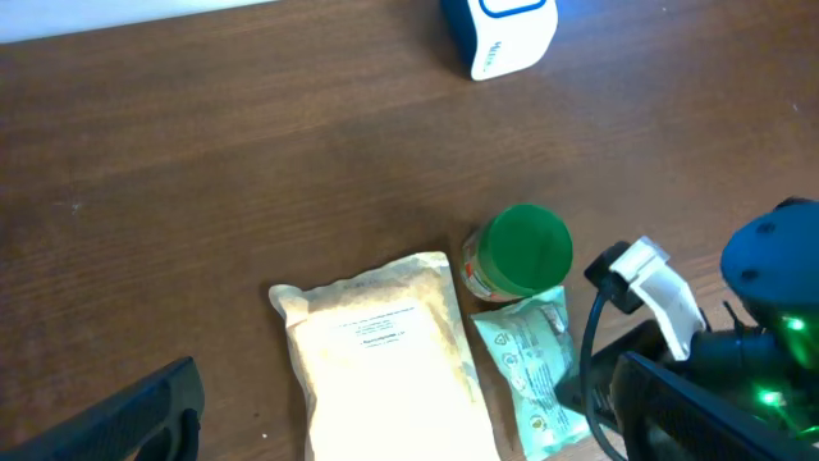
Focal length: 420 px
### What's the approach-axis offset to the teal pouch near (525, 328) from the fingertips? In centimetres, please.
19.6

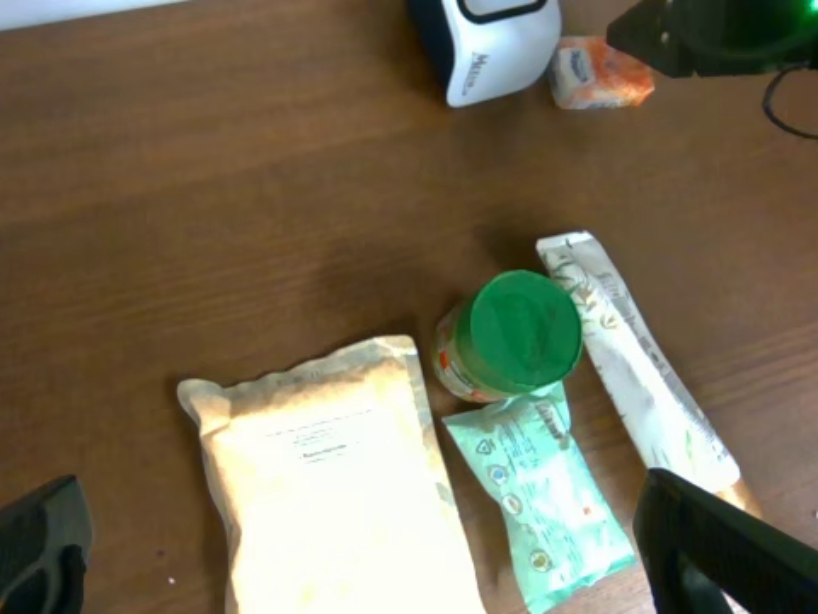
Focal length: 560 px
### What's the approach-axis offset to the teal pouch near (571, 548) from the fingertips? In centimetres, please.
15.6

